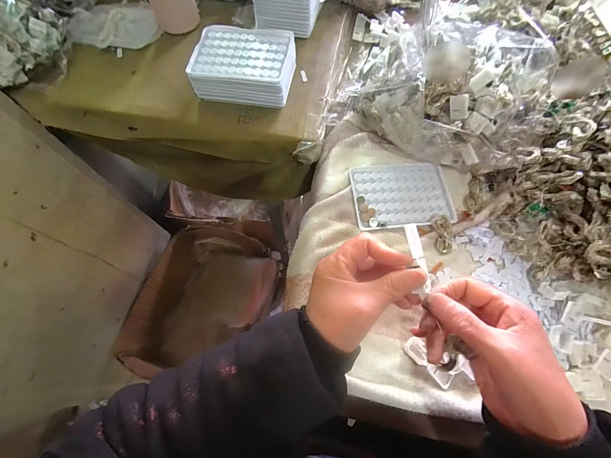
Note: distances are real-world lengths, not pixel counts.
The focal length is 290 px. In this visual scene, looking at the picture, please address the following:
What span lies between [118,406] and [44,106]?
17.98 inches

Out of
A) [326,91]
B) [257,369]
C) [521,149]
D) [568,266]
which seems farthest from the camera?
[326,91]

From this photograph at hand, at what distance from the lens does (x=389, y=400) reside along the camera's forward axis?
291 mm

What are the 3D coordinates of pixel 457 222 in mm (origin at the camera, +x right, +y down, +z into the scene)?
(194, -9, 376)

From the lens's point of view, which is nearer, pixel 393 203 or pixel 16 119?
pixel 393 203

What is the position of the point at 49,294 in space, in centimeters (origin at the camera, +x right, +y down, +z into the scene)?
(-46.9, 12.1, 53.7)

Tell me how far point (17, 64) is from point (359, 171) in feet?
1.647

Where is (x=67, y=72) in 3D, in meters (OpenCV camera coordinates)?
(-0.370, -0.243, 0.455)

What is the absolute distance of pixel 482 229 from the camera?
37.0 cm

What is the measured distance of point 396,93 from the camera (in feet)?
1.304

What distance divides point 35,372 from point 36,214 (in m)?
0.301

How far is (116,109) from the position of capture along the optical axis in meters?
0.427

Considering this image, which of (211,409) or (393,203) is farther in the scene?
(393,203)

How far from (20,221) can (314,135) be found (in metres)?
0.488

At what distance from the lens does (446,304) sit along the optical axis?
0.703ft

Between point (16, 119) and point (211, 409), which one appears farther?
point (16, 119)

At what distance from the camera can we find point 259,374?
8.42 inches

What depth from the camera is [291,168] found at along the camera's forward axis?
1.562ft

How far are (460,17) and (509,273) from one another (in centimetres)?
49.3

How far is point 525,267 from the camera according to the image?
0.356 meters

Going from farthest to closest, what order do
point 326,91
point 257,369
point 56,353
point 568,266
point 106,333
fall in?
point 106,333
point 56,353
point 326,91
point 568,266
point 257,369

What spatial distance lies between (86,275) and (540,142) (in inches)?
32.58

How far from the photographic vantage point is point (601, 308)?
32.3cm
